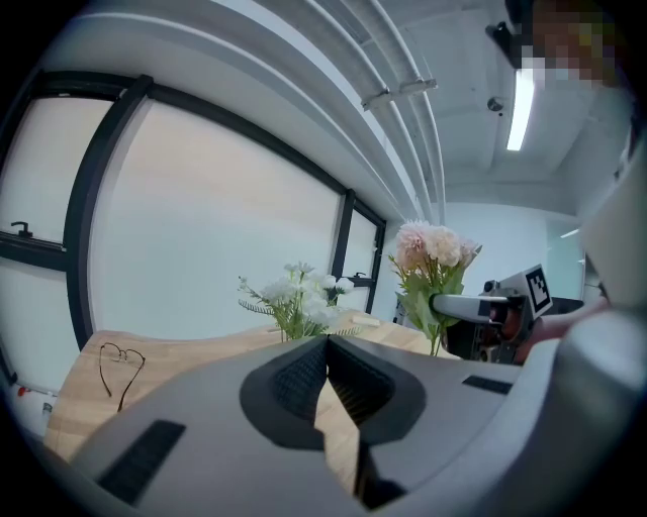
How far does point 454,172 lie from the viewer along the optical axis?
2.27m

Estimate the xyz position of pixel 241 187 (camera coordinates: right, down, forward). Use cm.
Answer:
(-47.8, -41.5, 77.1)

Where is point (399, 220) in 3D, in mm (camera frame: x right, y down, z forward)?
(1030, -523, 1917)

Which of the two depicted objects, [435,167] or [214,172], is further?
[435,167]

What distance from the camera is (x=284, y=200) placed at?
1.00 metres

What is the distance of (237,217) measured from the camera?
2.583 ft

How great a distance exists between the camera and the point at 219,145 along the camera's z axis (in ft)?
2.07

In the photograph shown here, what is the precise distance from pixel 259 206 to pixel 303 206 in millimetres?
357

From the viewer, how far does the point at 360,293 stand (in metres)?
1.88

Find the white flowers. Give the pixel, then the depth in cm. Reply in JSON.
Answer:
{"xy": [297, 303], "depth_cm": 22.2}

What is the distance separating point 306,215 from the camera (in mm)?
1154

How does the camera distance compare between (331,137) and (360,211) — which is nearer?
(331,137)

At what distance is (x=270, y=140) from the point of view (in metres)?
0.79

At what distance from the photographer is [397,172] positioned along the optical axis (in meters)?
1.26

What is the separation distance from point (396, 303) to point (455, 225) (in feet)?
5.70

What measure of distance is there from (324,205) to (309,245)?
1.248 feet

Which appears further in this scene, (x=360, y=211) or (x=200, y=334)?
(x=360, y=211)

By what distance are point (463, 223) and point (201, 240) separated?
3412 millimetres
